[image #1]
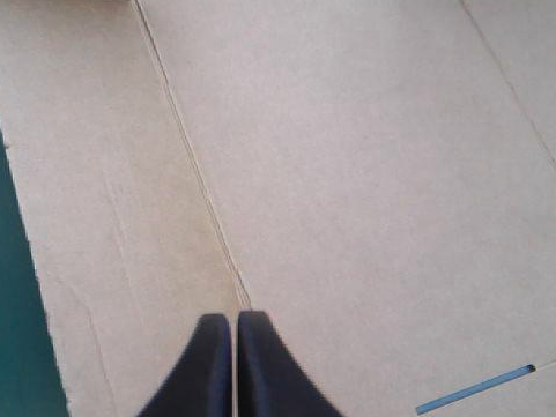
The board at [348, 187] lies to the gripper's right.
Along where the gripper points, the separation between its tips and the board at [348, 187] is nineteen centimetres.
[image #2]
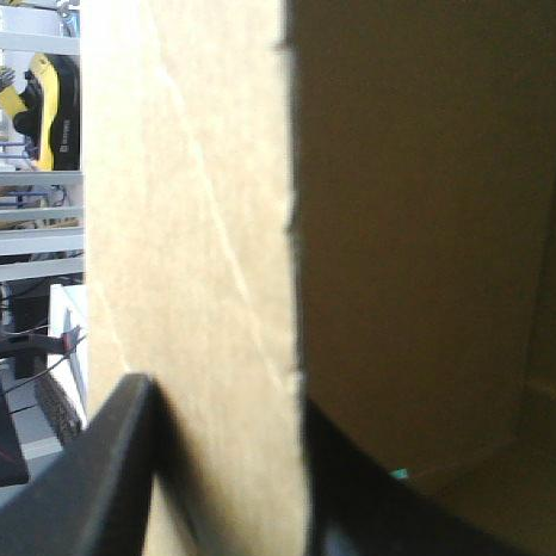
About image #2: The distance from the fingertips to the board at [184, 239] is four centimetres.
